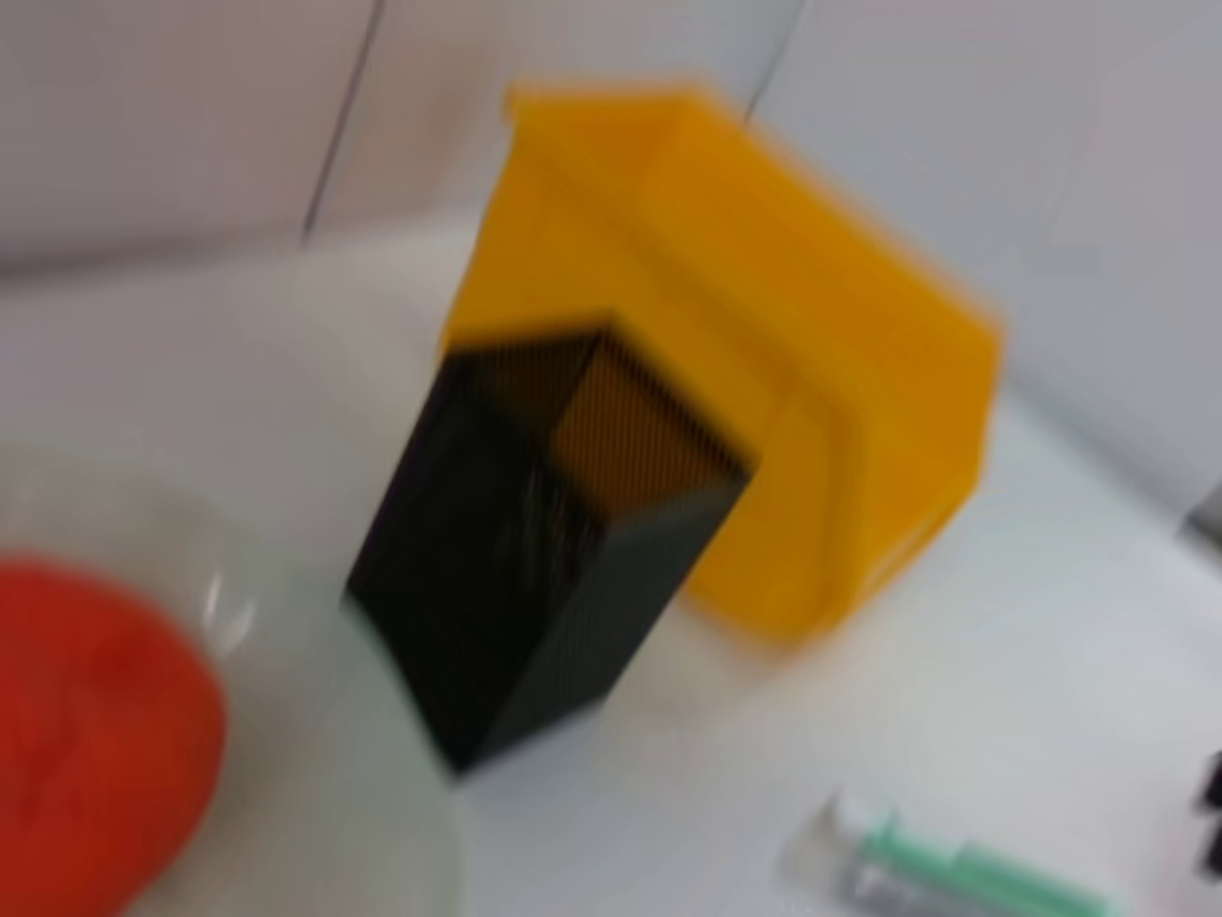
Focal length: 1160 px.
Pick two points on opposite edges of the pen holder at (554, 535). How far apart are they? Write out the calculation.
Physical size ≈ 9.7 cm
Edges: (397, 463), (648, 631)
Size in pixels = √((648 - 397)² + (631 - 463)²) = 302 px
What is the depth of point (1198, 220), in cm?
70.5
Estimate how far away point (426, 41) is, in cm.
50.8
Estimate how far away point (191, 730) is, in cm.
27.3
